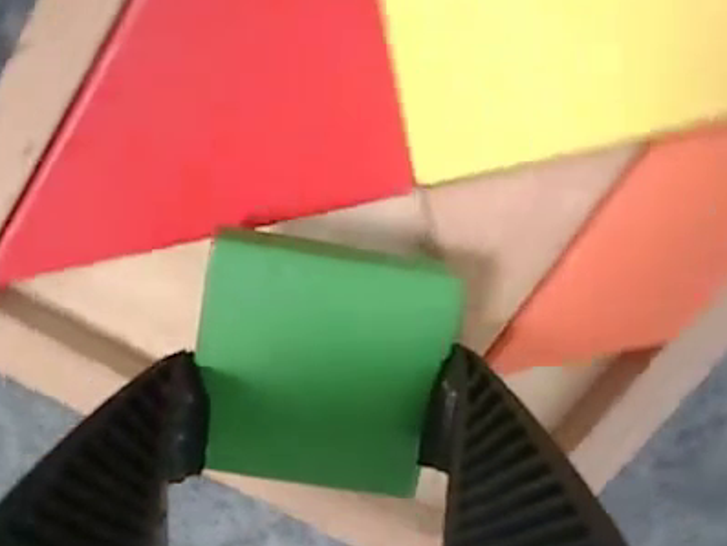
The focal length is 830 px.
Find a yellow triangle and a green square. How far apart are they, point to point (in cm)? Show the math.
Yellow triangle: pixel (557, 21), depth ~ 13.3 cm
Green square: pixel (325, 339), depth ~ 12.7 cm
Offset in the image plane ~ 6.3 cm
Depth offset = 13.3 - 12.7 = 0.6 cm
Total distance = sqrt(offset in the image plane**2 + depth offset**2) = sqrt(6.3**2 + 0.6**2) = 6.3 cm
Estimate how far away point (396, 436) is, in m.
0.131
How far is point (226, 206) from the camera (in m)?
0.140
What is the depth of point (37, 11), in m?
0.127
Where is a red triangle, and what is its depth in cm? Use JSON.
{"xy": [237, 103], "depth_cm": 13.4}
